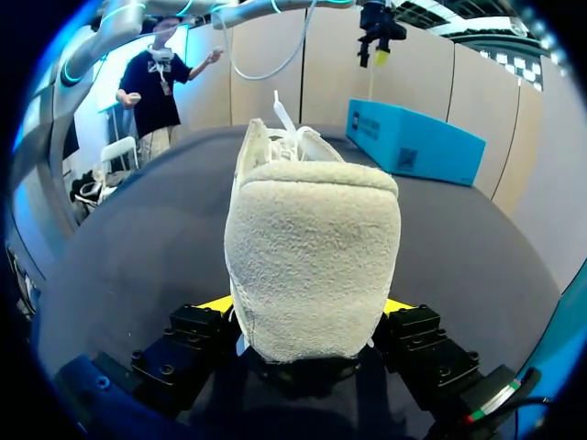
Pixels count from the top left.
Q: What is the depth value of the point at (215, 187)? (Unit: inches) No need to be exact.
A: 11 in, roughly.
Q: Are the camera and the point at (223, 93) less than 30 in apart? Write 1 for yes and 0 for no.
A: 0
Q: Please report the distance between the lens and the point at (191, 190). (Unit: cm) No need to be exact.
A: The depth is 28 cm.
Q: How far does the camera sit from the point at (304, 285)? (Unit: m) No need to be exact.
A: Depth: 0.06 m.
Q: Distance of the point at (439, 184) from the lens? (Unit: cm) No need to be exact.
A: About 36 cm.
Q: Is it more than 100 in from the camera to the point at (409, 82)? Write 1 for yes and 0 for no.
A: 0
